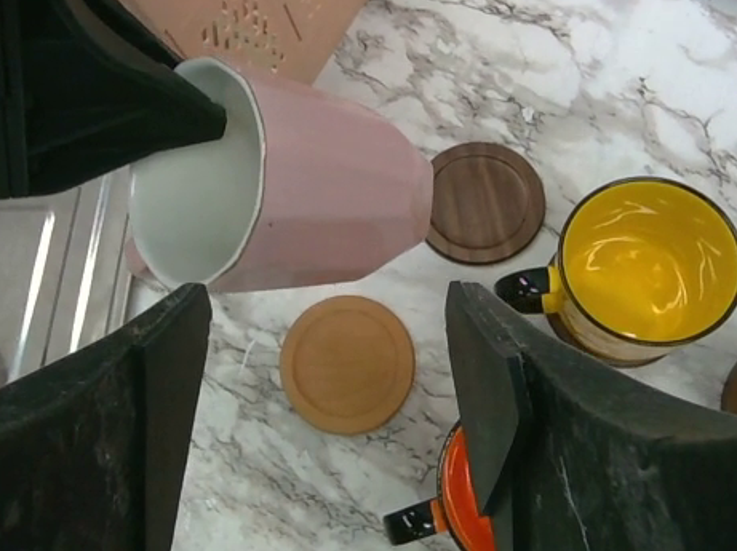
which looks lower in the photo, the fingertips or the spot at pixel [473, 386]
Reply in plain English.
The spot at pixel [473, 386] is lower in the photo.
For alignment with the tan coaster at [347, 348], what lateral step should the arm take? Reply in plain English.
From here, 0.003 metres right.
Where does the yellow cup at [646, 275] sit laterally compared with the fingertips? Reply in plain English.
Approximately 0.188 metres right.
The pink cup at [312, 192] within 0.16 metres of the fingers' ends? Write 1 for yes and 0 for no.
1
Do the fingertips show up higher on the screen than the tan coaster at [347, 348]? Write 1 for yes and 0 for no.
1.
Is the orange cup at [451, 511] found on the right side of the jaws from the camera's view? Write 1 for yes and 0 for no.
1
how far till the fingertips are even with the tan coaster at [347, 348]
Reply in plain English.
The tan coaster at [347, 348]: 0.116 metres.
